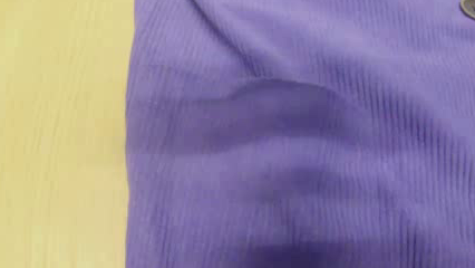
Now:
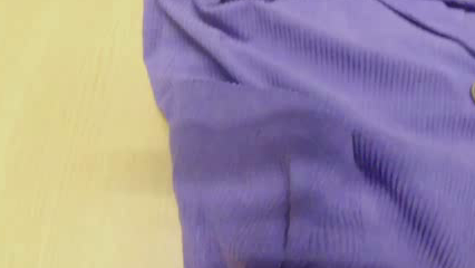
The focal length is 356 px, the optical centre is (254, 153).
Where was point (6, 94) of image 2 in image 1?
[2, 48]
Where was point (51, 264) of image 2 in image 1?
[55, 198]
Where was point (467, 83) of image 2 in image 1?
out of view
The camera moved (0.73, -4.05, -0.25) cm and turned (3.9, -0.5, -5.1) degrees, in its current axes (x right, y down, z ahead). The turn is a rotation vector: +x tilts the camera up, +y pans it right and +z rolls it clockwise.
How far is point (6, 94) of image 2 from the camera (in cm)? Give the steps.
In image 1: (2, 48)
Lens distortion: too large to triangulate
Depth ~ 21.8 cm
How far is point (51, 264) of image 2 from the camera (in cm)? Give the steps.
In image 1: (55, 198)
Lens distortion: too large to triangulate
Depth ~ 16.4 cm
